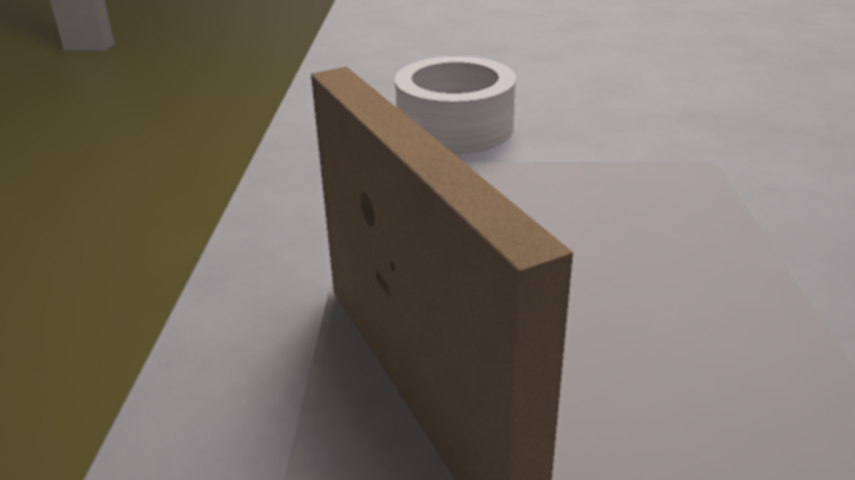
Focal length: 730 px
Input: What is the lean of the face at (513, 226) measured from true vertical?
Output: 90 degrees
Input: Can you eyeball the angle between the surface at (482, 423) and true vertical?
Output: 0 degrees
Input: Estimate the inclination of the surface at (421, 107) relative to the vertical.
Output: 0 degrees
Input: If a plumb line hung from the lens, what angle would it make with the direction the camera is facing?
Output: 56 degrees
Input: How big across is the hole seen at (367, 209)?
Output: 1.7cm
